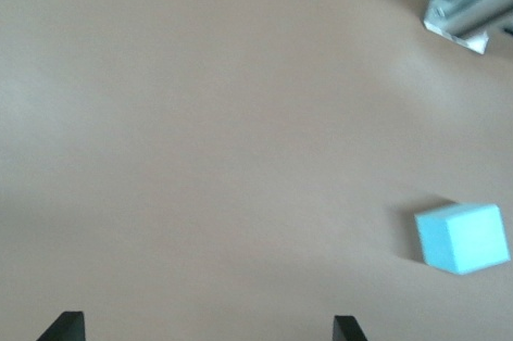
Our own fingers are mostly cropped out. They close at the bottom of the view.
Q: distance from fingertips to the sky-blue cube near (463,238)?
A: Measured at the fingertips, my distance to the sky-blue cube near (463,238) is 353 millimeters.
